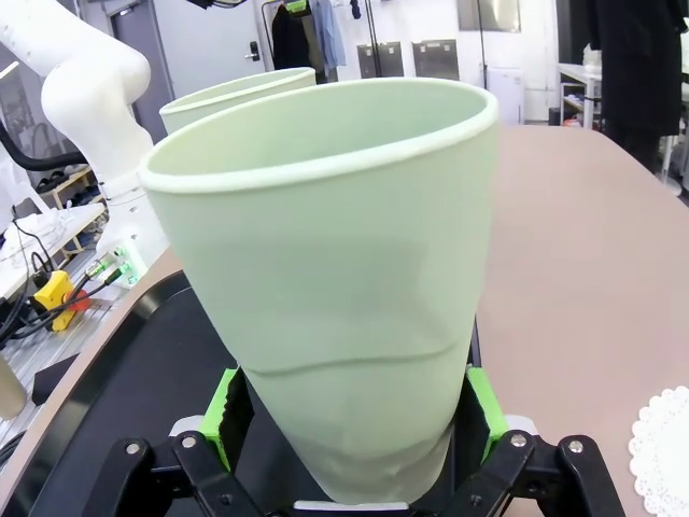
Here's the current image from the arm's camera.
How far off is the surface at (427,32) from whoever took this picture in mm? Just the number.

3131

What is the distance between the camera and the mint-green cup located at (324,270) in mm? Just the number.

64

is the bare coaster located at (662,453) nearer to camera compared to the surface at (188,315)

Yes.

